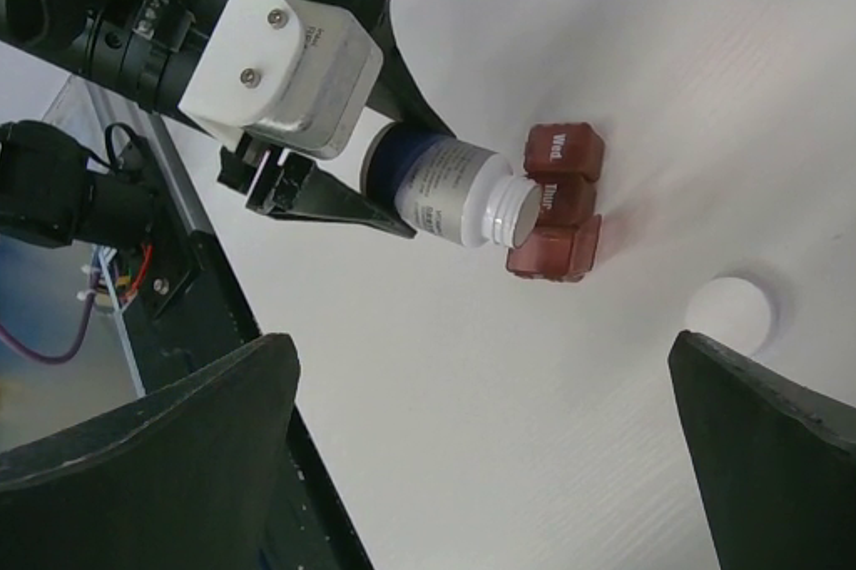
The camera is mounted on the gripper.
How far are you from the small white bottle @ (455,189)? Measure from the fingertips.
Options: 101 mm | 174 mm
174 mm
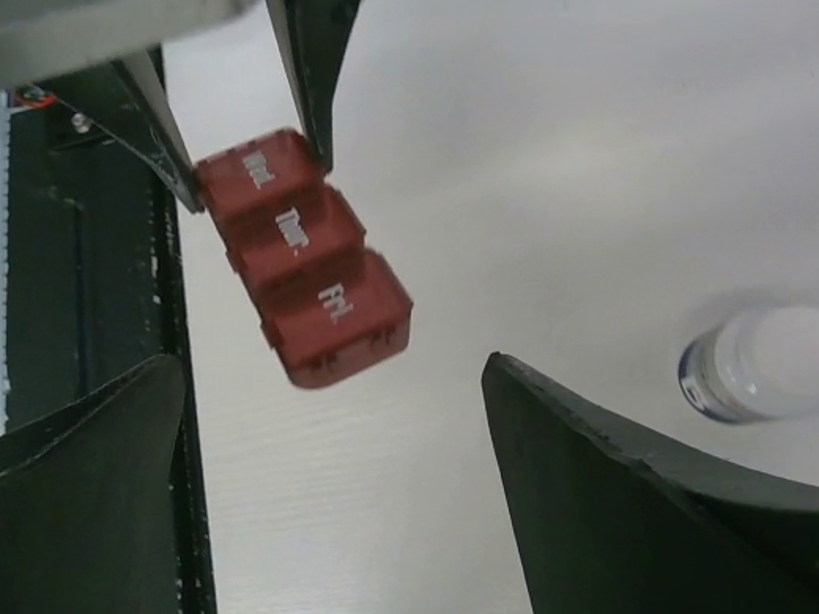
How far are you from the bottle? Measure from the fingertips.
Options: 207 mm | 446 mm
207 mm
